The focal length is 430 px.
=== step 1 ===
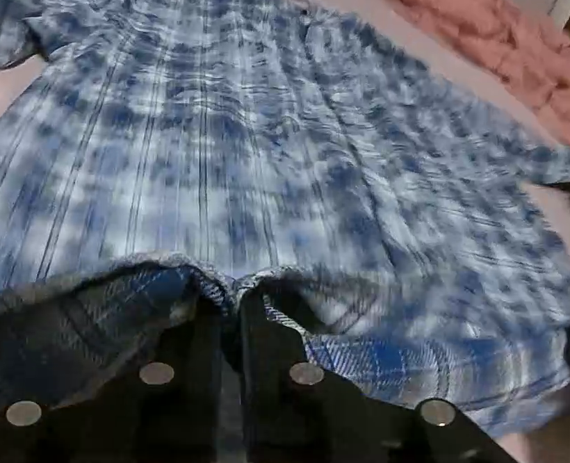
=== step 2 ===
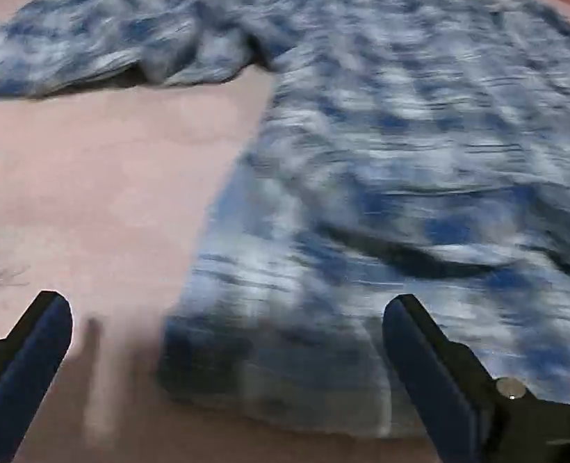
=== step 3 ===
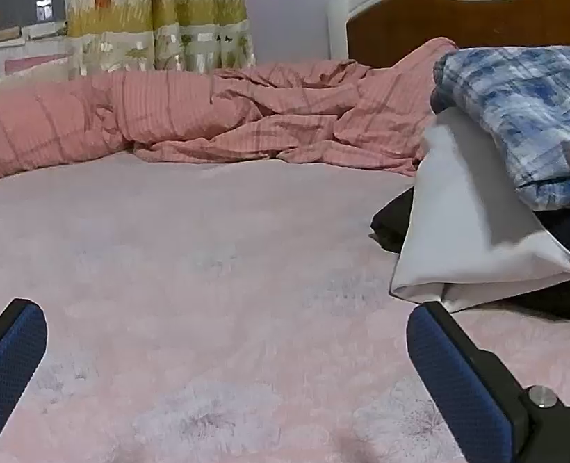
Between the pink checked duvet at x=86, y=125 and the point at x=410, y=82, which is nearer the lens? the point at x=410, y=82
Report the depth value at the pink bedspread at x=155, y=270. approx. 422 millimetres
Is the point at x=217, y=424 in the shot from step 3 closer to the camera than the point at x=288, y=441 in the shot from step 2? no
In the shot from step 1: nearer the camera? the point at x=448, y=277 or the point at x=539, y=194 the point at x=448, y=277
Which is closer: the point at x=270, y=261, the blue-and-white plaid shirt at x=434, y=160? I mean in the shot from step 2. the point at x=270, y=261
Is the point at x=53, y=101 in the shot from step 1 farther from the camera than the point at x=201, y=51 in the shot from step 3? no
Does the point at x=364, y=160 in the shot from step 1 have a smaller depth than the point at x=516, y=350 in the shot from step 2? no
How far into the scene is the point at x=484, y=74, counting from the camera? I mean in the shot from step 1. approx. 831 millimetres
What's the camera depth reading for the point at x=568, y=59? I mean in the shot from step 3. approx. 294 millimetres
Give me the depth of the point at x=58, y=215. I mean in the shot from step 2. approx. 175 millimetres
